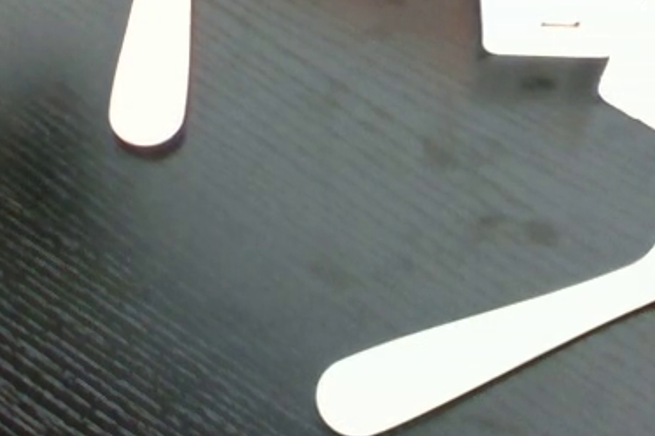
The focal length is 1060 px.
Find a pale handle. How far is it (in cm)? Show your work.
Pixel: (393, 382)
Opposite edges: (322, 412), (648, 281)
Size in pixels = √((648 - 322)² + (412 - 281)²) = 351 px
Actual size ≈ 10.5 cm
Distance from the camera = focal length × actual size / size in pixels = 1060 × 10.5 / 351 = 31.7 cm
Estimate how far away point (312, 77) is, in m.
0.347
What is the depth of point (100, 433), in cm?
28.6
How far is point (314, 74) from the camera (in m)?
0.348
